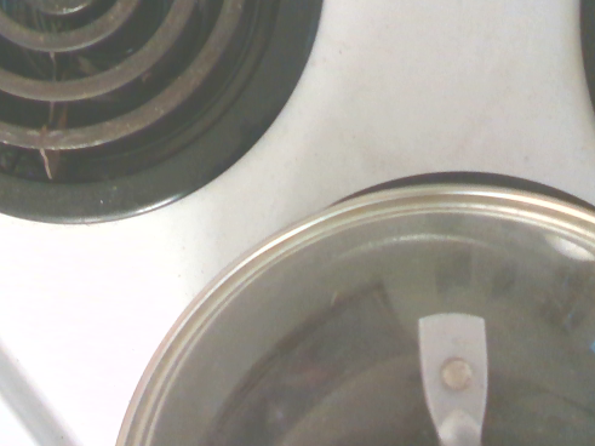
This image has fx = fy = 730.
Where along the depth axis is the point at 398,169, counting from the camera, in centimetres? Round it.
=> 27
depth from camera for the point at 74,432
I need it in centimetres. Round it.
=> 27
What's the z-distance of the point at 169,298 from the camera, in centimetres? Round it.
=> 27
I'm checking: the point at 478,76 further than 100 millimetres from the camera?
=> yes
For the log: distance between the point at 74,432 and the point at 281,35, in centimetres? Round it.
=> 16
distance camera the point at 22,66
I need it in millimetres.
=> 269
